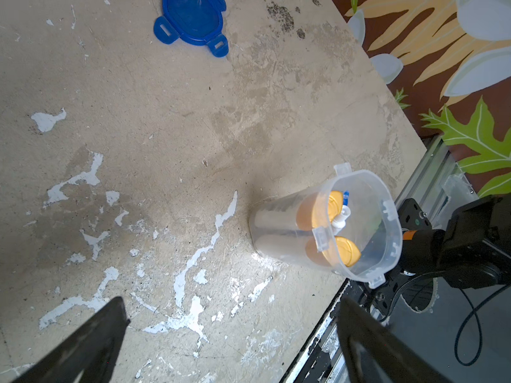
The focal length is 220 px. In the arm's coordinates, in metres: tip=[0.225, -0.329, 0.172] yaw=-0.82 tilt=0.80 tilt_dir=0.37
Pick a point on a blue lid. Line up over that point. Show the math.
Blue lid: at (191, 19)
Going straight down, the gripper lands at: (180, 274)
Gap right in the picture ≈ -0.005 m, after correcting for the viewing angle (in raw pixels, the point is right of the landing spot)
Gap up in the picture ≈ 0.318 m
Picture right, in the arm's axes = (cos(yaw), sin(yaw)) = (cos(-0.82), sin(-0.82)) = (0.682, -0.731)
Picture up, in the arm's axes = (-sin(yaw), cos(yaw)) = (0.731, 0.682)
Move = gap right × picture right + gap up × picture up = -0.005 × (0.682, -0.731) + 0.318 × (0.731, 0.682) = (0.229, 0.221) m
New position = tip + move = (0.225, -0.329) + (0.229, 0.221) = (0.454, -0.108) m
Distance to move = √(0.229² + 0.221²) = 0.318 m
Already lined up (within 0.02 m)? 0.318 ≥ 0.02, so no
